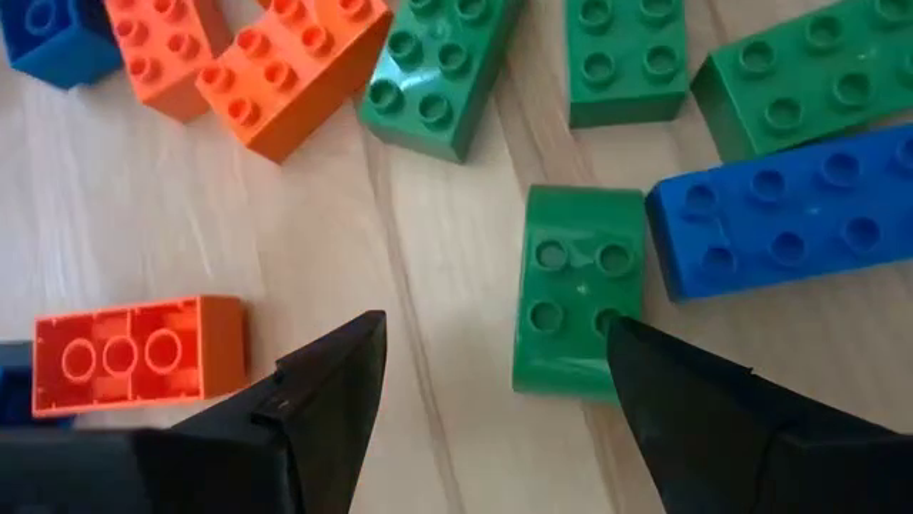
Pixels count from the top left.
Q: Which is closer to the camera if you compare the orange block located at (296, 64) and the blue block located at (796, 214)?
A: The blue block
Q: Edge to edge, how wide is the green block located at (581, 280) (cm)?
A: About 3.1 centimeters
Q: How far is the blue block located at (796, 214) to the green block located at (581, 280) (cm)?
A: About 5.5 centimeters
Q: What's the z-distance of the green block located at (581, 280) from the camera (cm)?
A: About 12.2 centimeters
